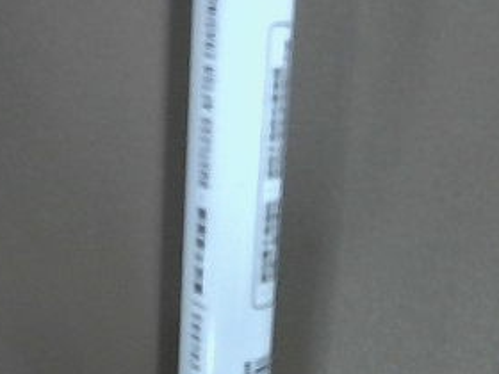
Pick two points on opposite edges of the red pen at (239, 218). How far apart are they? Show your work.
Actual size ≈ 1.5 cm
Edge pixels: (183, 216), (279, 221)
Size in pixels = √((279 − 183)² + (221 − 216)²) = 96 px
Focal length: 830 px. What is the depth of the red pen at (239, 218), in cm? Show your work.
Depth = focal length × actual size / size in pixels = 830 × 1.5 / 96 = 13.0 cm
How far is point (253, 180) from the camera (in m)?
0.128
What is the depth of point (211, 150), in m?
0.128
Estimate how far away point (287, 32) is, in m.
0.127
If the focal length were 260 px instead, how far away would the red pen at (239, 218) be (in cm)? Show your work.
Depth = focal length × actual size / size in pixels = 260 × 1.5 / 96 = 4.1 cm
